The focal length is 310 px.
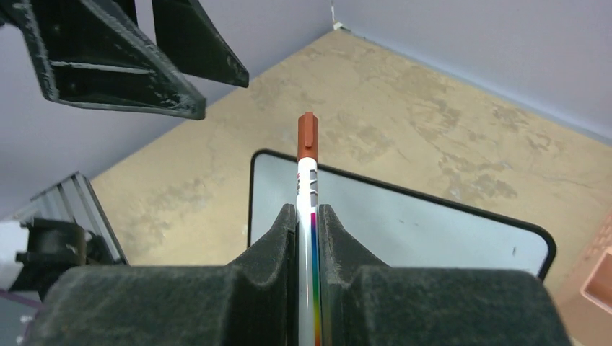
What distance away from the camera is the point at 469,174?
0.510 metres

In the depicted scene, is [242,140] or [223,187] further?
[242,140]

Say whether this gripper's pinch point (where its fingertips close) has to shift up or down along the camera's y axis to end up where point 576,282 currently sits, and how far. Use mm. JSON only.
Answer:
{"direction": "down", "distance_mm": 99}

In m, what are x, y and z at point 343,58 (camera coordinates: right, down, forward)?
(0.076, -0.293, 0.762)

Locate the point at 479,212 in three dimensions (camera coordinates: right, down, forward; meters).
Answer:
(0.139, 0.028, 0.258)

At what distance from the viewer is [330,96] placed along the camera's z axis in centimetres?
68.1

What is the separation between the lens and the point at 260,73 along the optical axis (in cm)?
80.1

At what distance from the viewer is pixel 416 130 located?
23.00 inches

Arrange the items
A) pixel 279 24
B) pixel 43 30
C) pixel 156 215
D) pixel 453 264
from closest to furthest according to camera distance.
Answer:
pixel 43 30 → pixel 453 264 → pixel 156 215 → pixel 279 24

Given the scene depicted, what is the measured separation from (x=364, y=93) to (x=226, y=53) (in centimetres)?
47.7

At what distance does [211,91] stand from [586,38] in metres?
0.698

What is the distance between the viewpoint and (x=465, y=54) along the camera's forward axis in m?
0.629

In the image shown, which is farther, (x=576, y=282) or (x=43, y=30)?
(x=576, y=282)

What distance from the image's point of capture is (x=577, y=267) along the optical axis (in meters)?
0.385

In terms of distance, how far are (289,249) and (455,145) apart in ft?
1.750

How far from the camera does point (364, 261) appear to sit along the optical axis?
8.2 cm

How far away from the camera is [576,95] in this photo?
522 millimetres

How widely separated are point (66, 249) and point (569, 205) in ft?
2.261

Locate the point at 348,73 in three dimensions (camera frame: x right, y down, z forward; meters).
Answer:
(0.083, -0.240, 0.718)

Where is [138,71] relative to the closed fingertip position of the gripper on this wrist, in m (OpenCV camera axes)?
(-0.094, -0.074, 0.022)

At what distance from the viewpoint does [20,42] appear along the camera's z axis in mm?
483

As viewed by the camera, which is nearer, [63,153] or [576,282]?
[576,282]

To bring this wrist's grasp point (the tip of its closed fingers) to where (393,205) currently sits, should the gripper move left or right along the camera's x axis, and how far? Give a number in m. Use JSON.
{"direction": "right", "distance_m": 0.078}

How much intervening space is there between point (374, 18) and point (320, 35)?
175 millimetres

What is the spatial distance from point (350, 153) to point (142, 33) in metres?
0.443

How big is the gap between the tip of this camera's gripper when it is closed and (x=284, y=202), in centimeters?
20.8

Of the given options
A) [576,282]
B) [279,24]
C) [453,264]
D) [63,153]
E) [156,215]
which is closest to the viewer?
[453,264]
